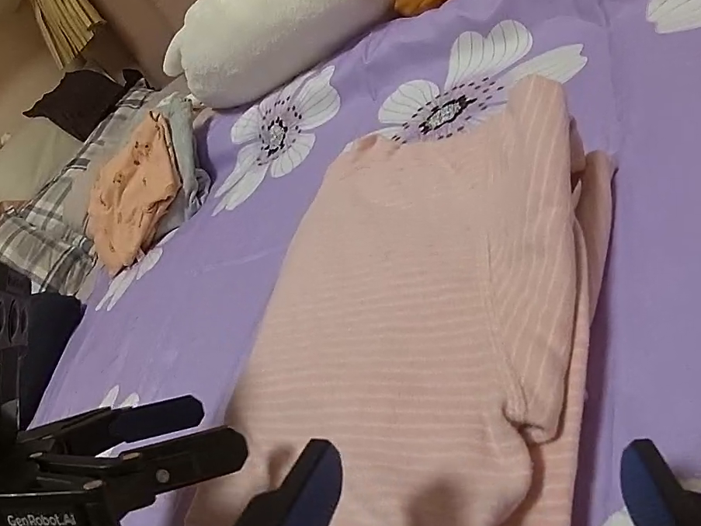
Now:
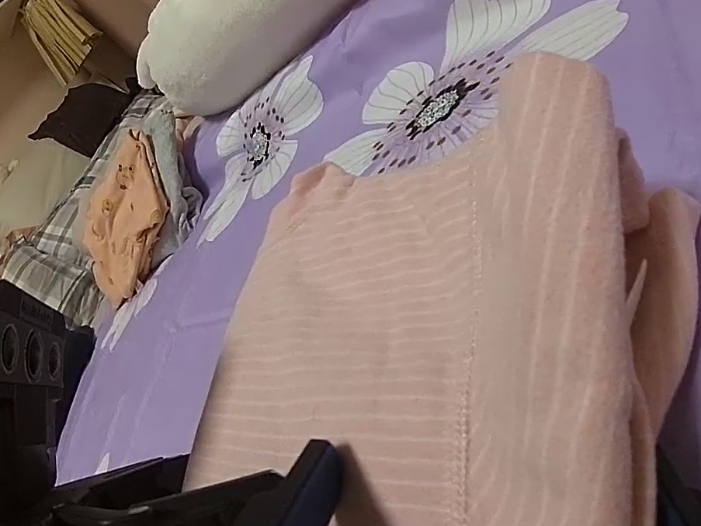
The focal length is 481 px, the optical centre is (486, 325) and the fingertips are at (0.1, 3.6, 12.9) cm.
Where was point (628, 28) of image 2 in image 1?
[585, 68]
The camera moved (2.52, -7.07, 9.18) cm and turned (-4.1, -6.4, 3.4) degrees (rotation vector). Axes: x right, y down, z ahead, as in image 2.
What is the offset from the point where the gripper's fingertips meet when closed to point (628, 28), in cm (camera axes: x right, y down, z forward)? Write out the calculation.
Match in image 1: (585, 68)
Lens distortion: large, but it mostly cancels out here
With the camera's turn undone = (585, 68) rotated by (4.1, 6.4, -3.4) degrees = (630, 6)
Disparity in y = 6 − 28 = -22 px
Pixels from centre = 6 − 325 = -319 px
Depth = (focal length × move down − pixels from centre × move ahead) ÷ disparity = (481 × (-7.07) − (-319) × 9.18) ÷ (-22) = (-3400.67 − (-2928.42)) ÷ (-22) = -472.25 ÷ (-22) = 21.5 cm
Right of the camera ≈ 7.7 cm
Down from the camera ≈ -16.1 cm
From the fingertips = (right, down, depth) − fingertips = (7.7, -16.1, 21.5) − (0.1, 3.6, 12.9) = (7.6, -19.7, 8.6) cm
If I closed now, would that point be between the fingertips? no
